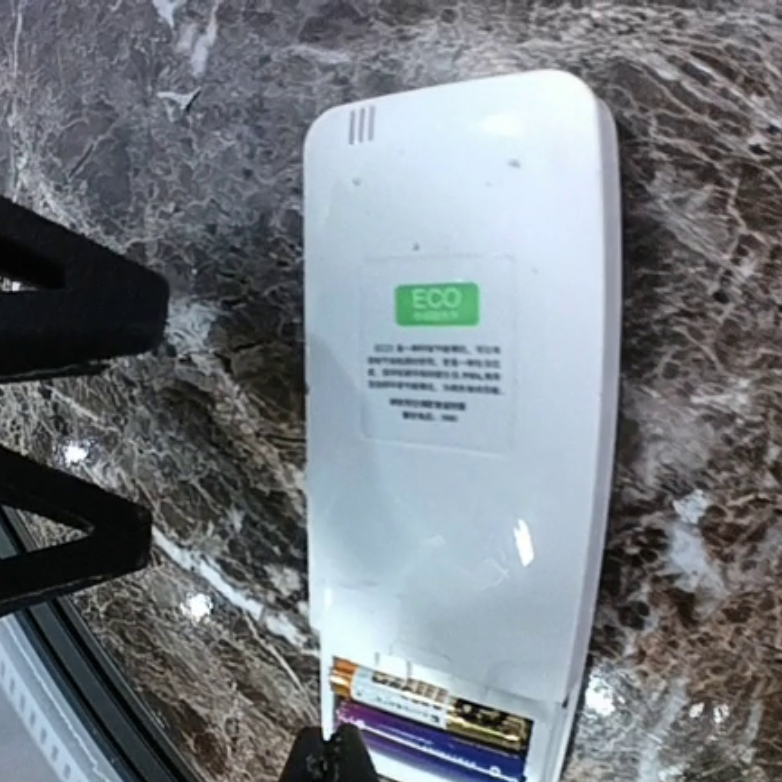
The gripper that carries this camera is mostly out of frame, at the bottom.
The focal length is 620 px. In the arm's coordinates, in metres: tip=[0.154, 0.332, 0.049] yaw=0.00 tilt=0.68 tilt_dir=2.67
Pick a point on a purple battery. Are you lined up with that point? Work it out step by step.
Purple battery: pixel (484, 768)
Where the gripper would land if it went straight down: (404, 683)
Offset right in the image ≈ 0.018 m
Offset up in the image ≈ -0.015 m
Image right, in the arm's axes = (cos(yaw), sin(yaw)) = (cos(0.00), sin(0.00)) = (1.000, 0.000)
Image up, in the arm's axes = (-sin(yaw), cos(yaw)) = (0.000, 1.000)
Move = offset right * image right + offset up * image up = 0.018 * (1.000, 0.000) + (-0.015) * (0.000, 1.000) = (0.018, -0.015) m
Goal = tip + move = (0.154, 0.332) + (0.018, -0.015) = (0.172, 0.317) m
Distance to move = sqrt(0.018^2 + (-0.015)^2) = 0.023 m
Lined up (within 0.02 m)? 0.023 >= 0.02, so no
